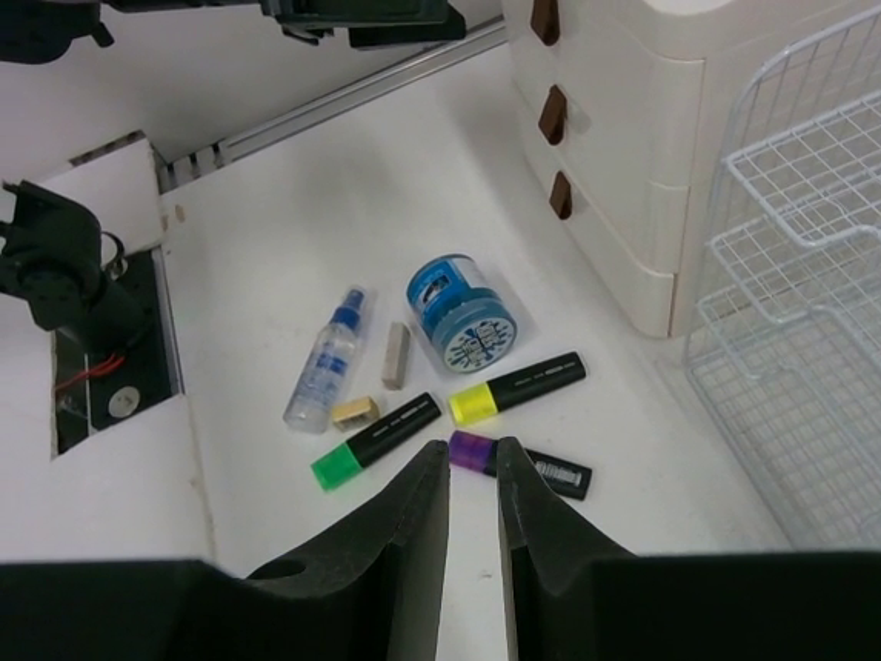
The bottle: how wide? (in cm) Roughly is fine. 3 centimeters wide.
What's the z-distance of the bottle from the camera? (in cm) Roughly is fine. It's roughly 50 centimeters from the lens.
What's the physical length of the bottle? (in cm) Roughly is fine. Approximately 13 centimeters.
Depth of the top brown handle at <545, 22> from the viewer? (in cm) Roughly is fine. 36 centimeters or so.
